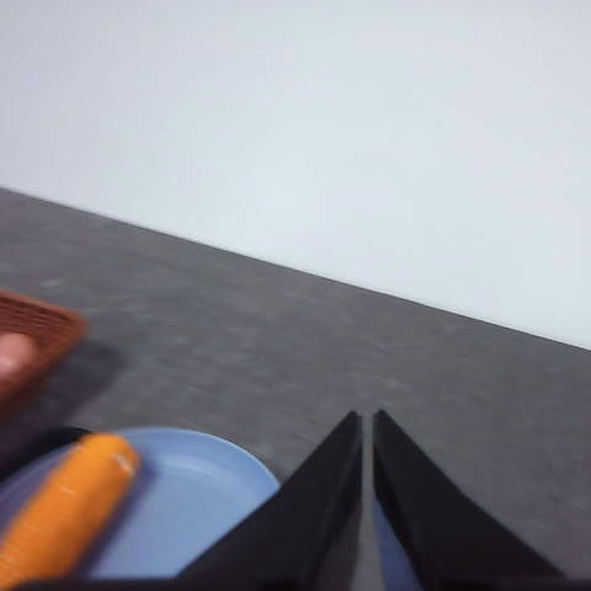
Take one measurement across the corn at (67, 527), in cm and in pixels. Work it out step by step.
Physical size ≈ 4.8 cm
Edges: (30, 497), (90, 546)
Apparent size = √((90 − 30)² + (546 − 497)²) = 77 px
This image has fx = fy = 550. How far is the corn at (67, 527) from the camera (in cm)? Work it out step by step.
Distance = focal length × physical size ÷ apparent size = 550 × 4.8 ÷ 77 = 34.3 cm
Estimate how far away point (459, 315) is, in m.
0.766
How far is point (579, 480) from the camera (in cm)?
51.5
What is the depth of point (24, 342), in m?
0.483
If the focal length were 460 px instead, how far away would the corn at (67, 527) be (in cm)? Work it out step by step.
Distance = focal length × physical size ÷ apparent size = 460 × 4.8 ÷ 77 = 28.7 cm
